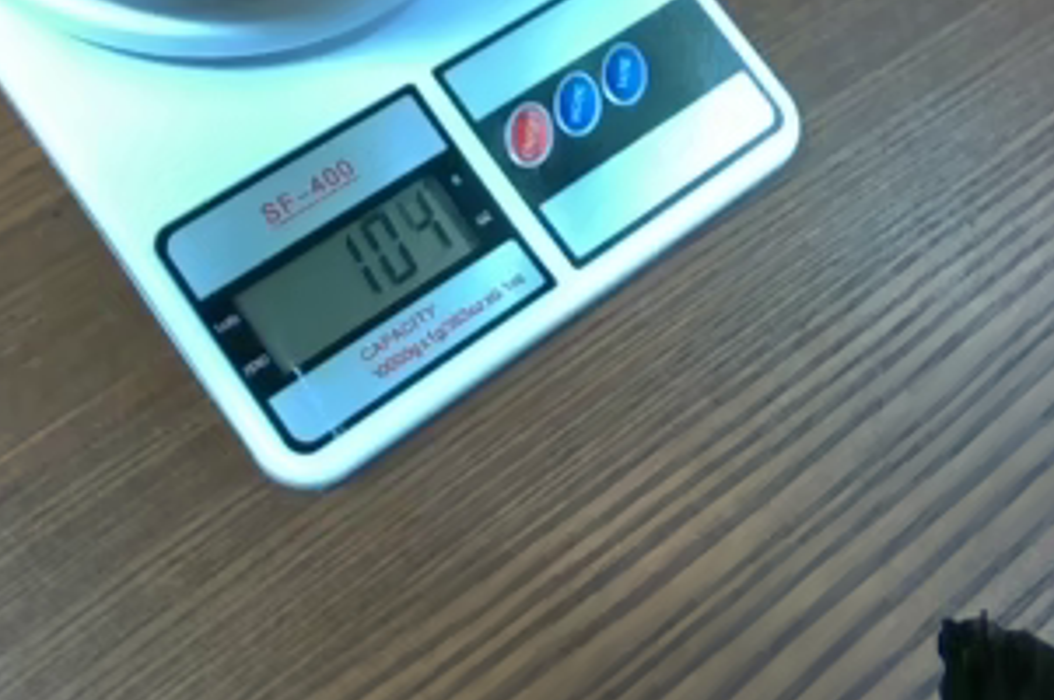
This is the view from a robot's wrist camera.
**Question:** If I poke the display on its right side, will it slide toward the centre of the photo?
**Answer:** no

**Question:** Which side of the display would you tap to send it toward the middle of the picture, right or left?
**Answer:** left

